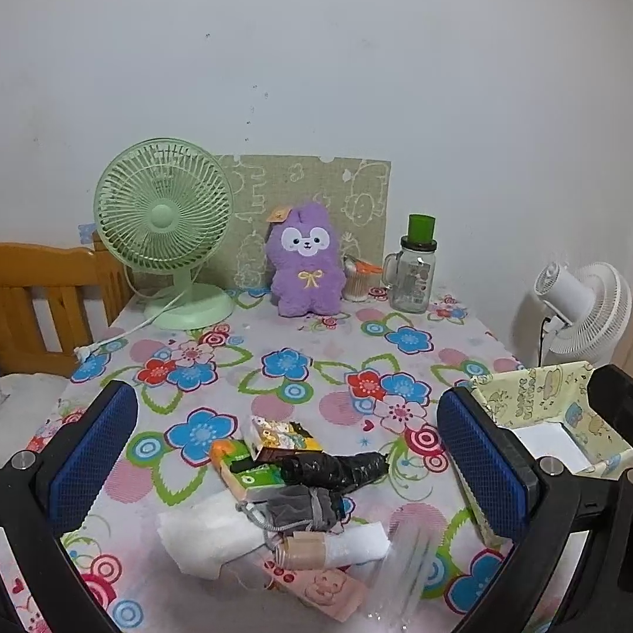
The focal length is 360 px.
Query: Seen from the camera, which direction should I sweep my arm to get from the purple plush toy over to the green desk fan: right or left?
Result: Left
Query: If the green desk fan tows the purple plush toy behind it, which way is the pair heading in the image, left or right?
Result: Left
